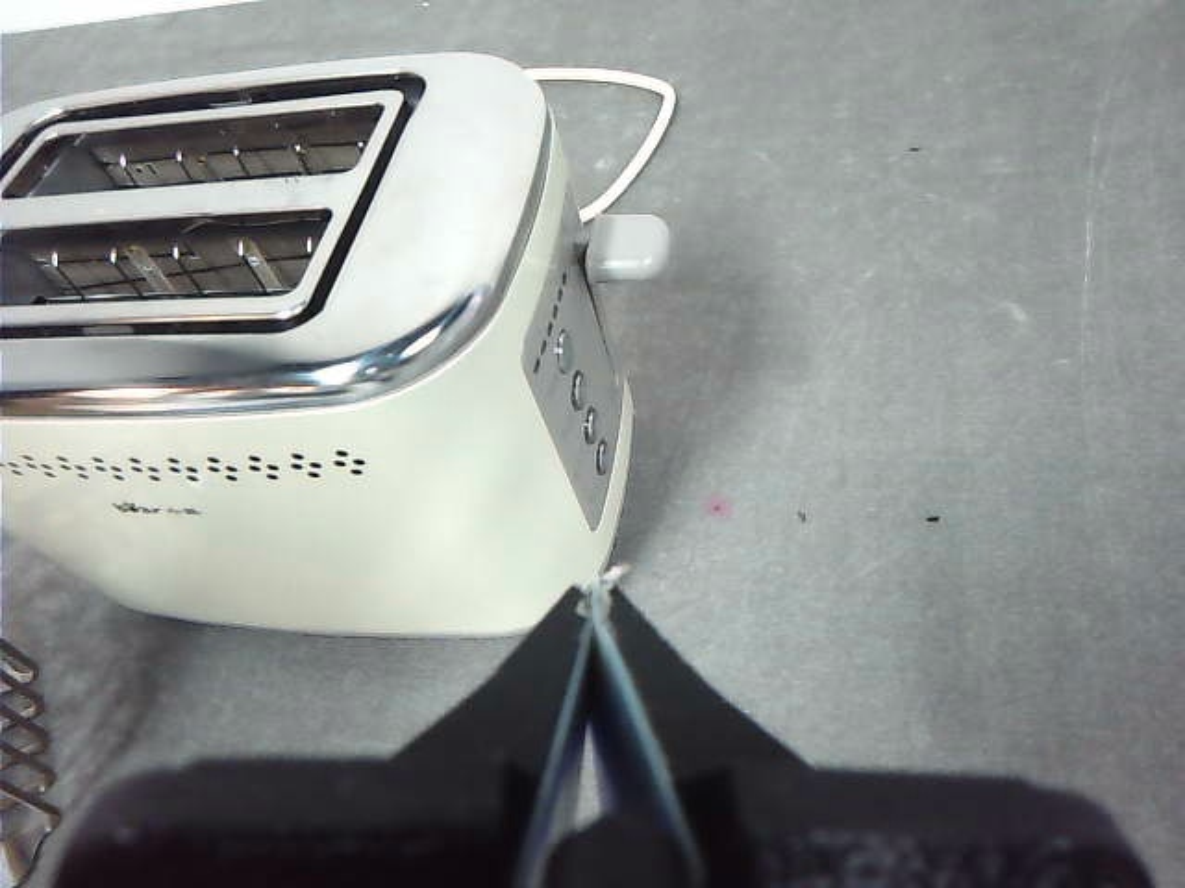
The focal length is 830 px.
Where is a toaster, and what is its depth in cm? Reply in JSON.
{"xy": [315, 393], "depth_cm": 21.3}
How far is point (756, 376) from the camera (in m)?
0.409
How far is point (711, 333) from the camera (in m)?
0.431
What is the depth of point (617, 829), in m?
0.103
